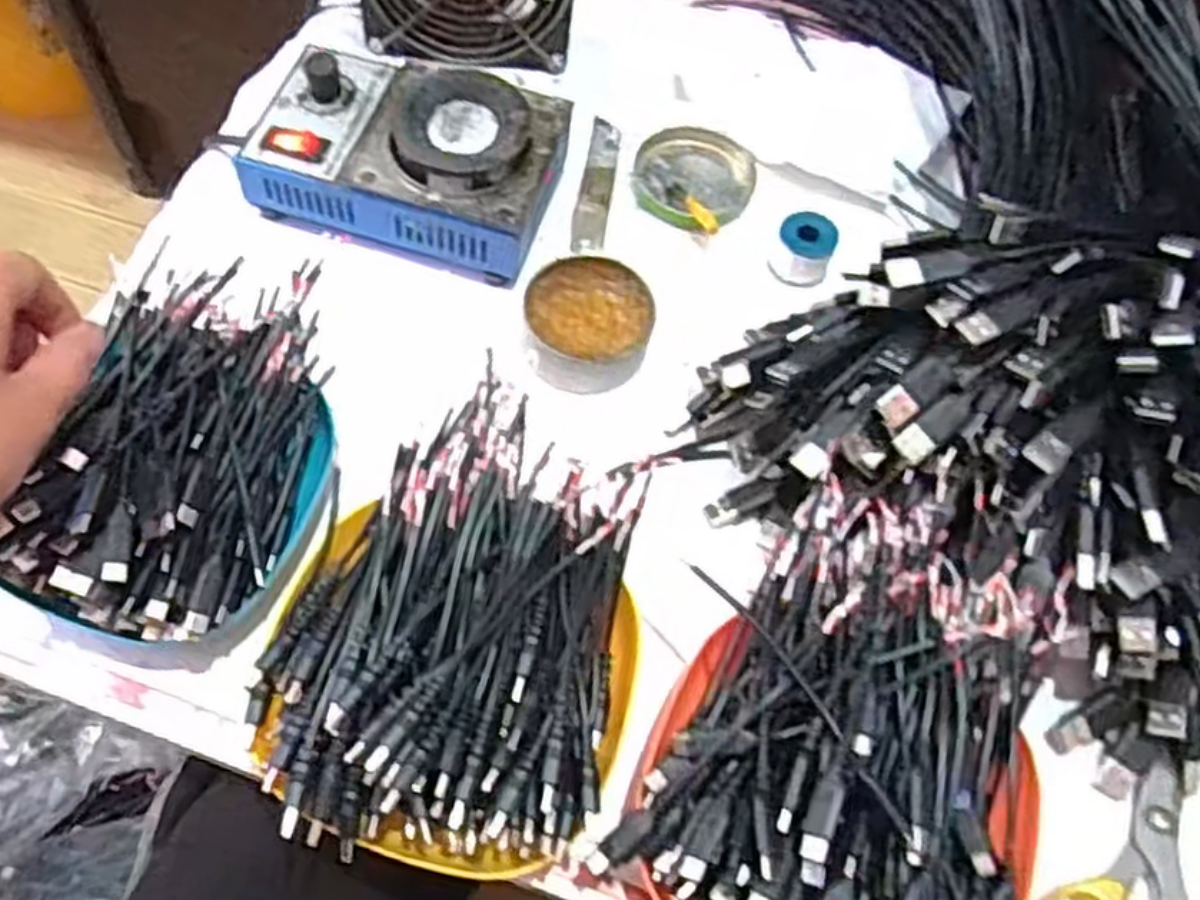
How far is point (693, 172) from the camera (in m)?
0.54
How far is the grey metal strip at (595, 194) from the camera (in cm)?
54.2
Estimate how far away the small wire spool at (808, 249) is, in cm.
50.7
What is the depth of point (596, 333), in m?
0.47
